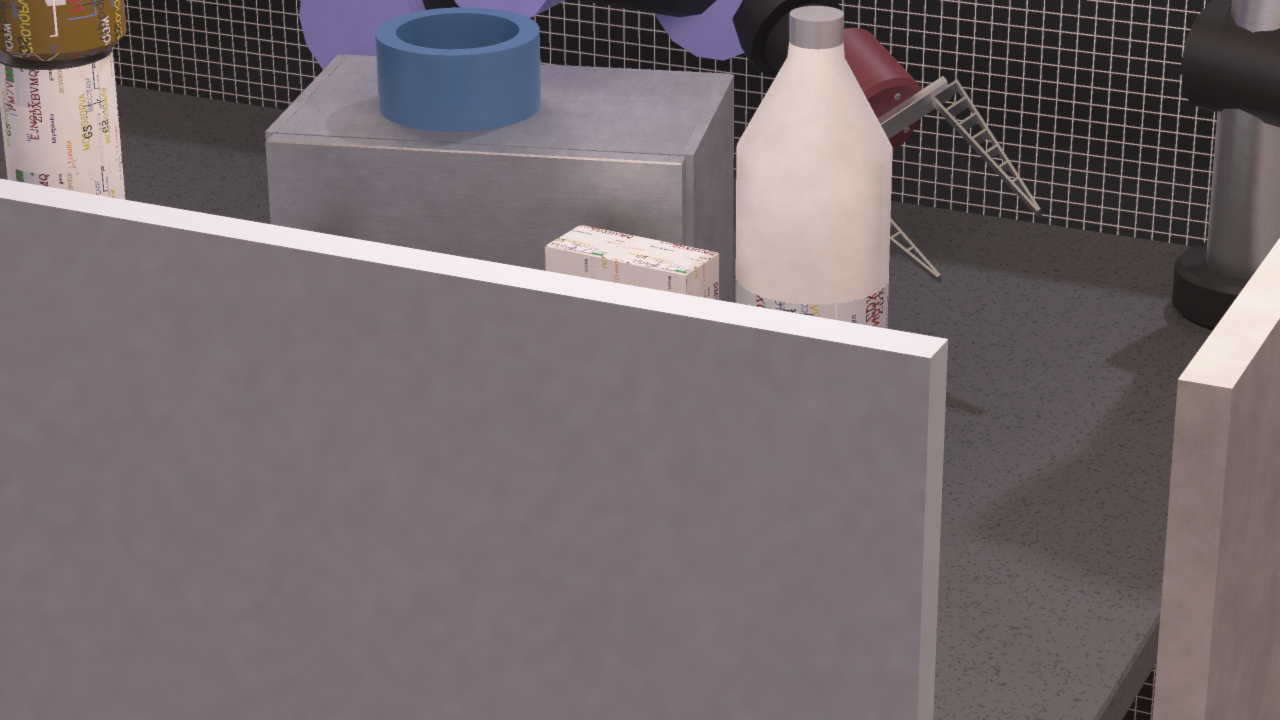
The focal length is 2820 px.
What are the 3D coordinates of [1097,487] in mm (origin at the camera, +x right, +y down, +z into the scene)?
(279, 78, 1719)

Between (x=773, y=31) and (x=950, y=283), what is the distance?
23.3cm

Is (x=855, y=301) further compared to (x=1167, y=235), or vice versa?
(x=1167, y=235)

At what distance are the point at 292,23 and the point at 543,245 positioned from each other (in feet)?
2.910

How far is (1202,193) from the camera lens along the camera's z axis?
219.7 centimetres

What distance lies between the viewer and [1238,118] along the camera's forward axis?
1.896 m

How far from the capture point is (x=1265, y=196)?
191.0 centimetres

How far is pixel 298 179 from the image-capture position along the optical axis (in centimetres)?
169.9

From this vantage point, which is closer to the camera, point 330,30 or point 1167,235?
point 330,30

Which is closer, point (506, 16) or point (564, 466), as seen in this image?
point (564, 466)

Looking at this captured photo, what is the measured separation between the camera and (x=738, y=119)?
234.8cm

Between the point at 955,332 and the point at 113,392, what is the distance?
824mm

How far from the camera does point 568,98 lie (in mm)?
1761

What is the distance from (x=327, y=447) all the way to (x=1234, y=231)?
0.904 metres

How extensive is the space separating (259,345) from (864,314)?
48.6 centimetres

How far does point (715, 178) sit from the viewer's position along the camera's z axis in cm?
175.2

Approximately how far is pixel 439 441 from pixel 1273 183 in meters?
0.898

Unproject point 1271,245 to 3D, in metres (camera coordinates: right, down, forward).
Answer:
(0.431, -0.078, 1.925)

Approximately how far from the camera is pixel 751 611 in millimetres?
1148

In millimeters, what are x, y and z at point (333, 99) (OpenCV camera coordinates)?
(-191, -163, 1763)

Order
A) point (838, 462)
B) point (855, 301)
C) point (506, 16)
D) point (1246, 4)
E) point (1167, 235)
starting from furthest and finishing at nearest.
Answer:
point (1167, 235) > point (1246, 4) > point (506, 16) > point (855, 301) > point (838, 462)

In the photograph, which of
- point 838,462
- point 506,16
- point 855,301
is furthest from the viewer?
point 506,16

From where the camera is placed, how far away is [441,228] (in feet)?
5.558
